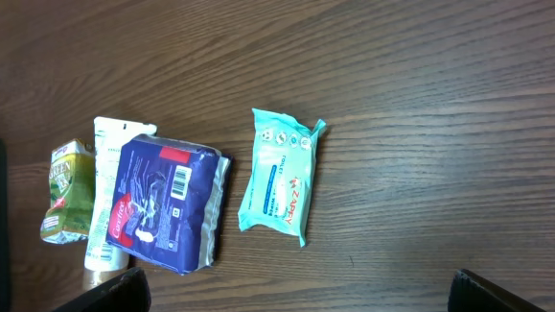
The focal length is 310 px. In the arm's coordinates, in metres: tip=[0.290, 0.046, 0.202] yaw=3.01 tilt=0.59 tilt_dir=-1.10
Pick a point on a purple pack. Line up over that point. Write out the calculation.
Purple pack: at (171, 183)
Where the gripper would land: (378, 218)
Offset right in the picture ≈ -0.198 m
Offset up in the picture ≈ 0.032 m
Picture right, in the arm's axes = (cos(yaw), sin(yaw)) = (cos(3.01), sin(3.01)) = (-0.991, 0.131)
Picture up, in the arm's axes = (-sin(yaw), cos(yaw)) = (-0.131, -0.991)
Move = offset right · picture right + offset up · picture up = -0.198 · (-0.991, 0.131) + 0.032 · (-0.131, -0.991) = (0.192, -0.058) m
New position = tip + move = (0.290, 0.046) + (0.192, -0.058) = (0.482, -0.012) m
Distance to move = √(0.192² + (-0.058)²) = 0.201 m
Already lined up (within 0.02 m)? 0.201 ≥ 0.02, so no
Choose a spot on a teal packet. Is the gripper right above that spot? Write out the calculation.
Teal packet: at (277, 195)
Where the gripper would land: (378, 218)
Offset right in the picture ≈ -0.093 m
Offset up in the picture ≈ 0.021 m
Picture right, in the arm's axes = (cos(yaw), sin(yaw)) = (cos(3.01), sin(3.01)) = (-0.991, 0.131)
Picture up, in the arm's axes = (-sin(yaw), cos(yaw)) = (-0.131, -0.991)
Move = offset right · picture right + offset up · picture up = -0.093 · (-0.991, 0.131) + 0.021 · (-0.131, -0.991) = (0.089, -0.033) m
New position = tip + move = (0.290, 0.046) + (0.089, -0.033) = (0.379, 0.013) m
Distance to move = √(0.089² + (-0.033)²) = 0.095 m
Lined up (within 0.02 m)? 0.095 ≥ 0.02, so no
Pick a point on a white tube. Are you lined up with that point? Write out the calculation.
White tube: at (106, 259)
Where the gripper would land: (378, 218)
Offset right in the picture ≈ -0.312 m
Offset up in the picture ≈ -0.058 m
Picture right, in the arm's axes = (cos(yaw), sin(yaw)) = (cos(3.01), sin(3.01)) = (-0.991, 0.131)
Picture up, in the arm's axes = (-sin(yaw), cos(yaw)) = (-0.131, -0.991)
Move = offset right · picture right + offset up · picture up = -0.312 · (-0.991, 0.131) + (-0.058) · (-0.131, -0.991) = (0.317, 0.017) m
New position = tip + move = (0.290, 0.046) + (0.317, 0.017) = (0.607, 0.063) m
Distance to move = √(0.317² + 0.017²) = 0.317 m
Lined up (within 0.02 m)? 0.317 ≥ 0.02, so no
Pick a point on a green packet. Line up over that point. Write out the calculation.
Green packet: at (64, 228)
Where the gripper would land: (378, 218)
Offset right in the picture ≈ -0.367 m
Offset up in the picture ≈ -0.023 m
Picture right, in the arm's axes = (cos(yaw), sin(yaw)) = (cos(3.01), sin(3.01)) = (-0.991, 0.131)
Picture up, in the arm's axes = (-sin(yaw), cos(yaw)) = (-0.131, -0.991)
Move = offset right · picture right + offset up · picture up = -0.367 · (-0.991, 0.131) + (-0.023) · (-0.131, -0.991) = (0.367, -0.025) m
New position = tip + move = (0.290, 0.046) + (0.367, -0.025) = (0.657, 0.021) m
Distance to move = √(0.367² + (-0.025)²) = 0.368 m
Already lined up (within 0.02 m)? 0.368 ≥ 0.02, so no
